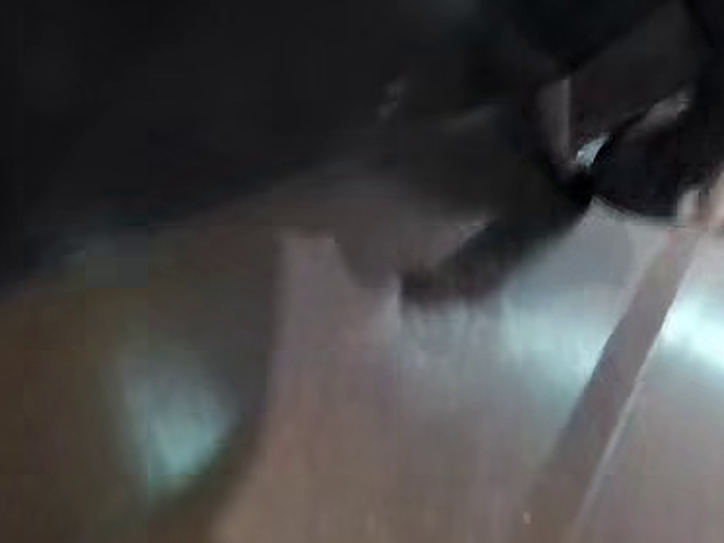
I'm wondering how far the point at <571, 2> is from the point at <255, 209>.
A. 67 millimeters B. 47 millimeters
B
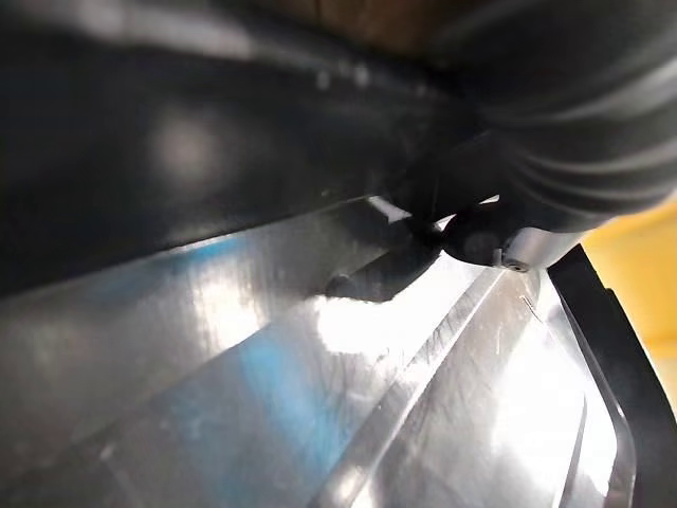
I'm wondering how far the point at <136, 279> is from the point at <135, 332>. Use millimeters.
10 millimeters
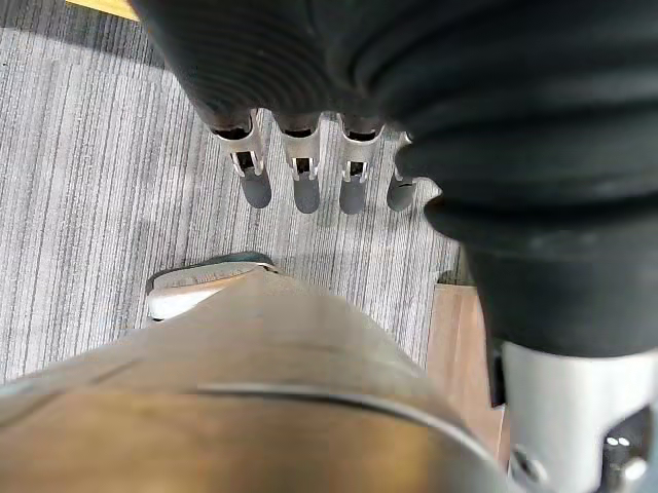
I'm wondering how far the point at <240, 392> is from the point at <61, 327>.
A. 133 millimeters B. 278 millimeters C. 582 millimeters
C
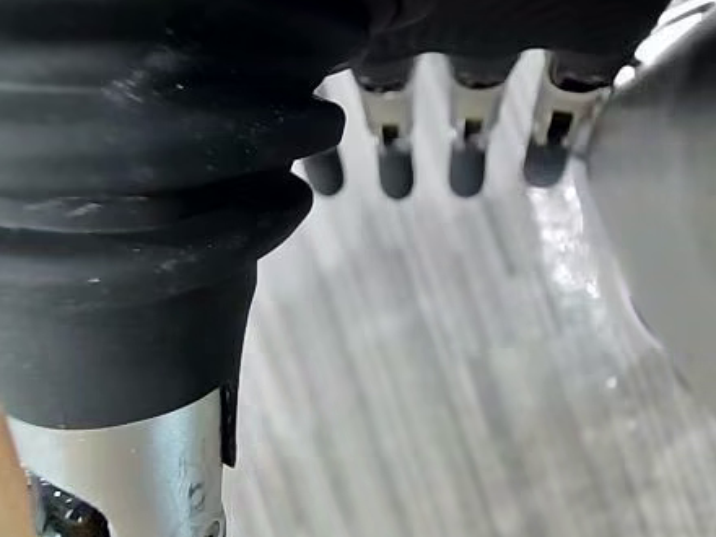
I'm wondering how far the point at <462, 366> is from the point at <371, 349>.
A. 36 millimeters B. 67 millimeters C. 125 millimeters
C
